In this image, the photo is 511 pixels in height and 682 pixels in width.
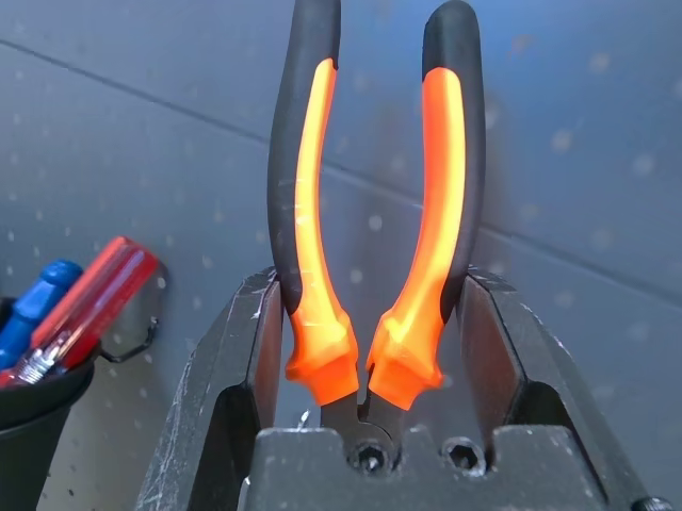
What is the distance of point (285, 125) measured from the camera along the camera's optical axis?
0.372 ft

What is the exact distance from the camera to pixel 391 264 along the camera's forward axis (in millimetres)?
173

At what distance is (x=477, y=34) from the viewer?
4.63 inches

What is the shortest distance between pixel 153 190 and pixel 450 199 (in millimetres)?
160

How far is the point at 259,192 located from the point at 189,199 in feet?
0.135

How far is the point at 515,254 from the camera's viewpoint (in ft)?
0.502

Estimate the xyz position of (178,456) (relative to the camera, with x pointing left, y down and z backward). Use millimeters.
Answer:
(27, 35, -72)

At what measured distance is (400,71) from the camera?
15.8cm

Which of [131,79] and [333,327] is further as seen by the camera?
[131,79]

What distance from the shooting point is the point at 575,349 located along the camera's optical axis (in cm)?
15.1

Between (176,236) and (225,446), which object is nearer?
(225,446)

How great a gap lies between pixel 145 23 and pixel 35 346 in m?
0.158

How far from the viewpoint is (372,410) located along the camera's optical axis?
4.82 inches

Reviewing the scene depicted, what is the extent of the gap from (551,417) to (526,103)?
10.6cm

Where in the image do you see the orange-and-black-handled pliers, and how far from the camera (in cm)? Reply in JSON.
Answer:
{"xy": [435, 229], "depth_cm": 11.9}

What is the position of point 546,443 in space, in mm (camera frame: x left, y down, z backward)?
(-34, 31, -68)

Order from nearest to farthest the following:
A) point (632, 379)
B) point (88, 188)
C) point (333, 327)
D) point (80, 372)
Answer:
point (333, 327) < point (632, 379) < point (80, 372) < point (88, 188)

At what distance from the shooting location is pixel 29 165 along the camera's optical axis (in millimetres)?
251
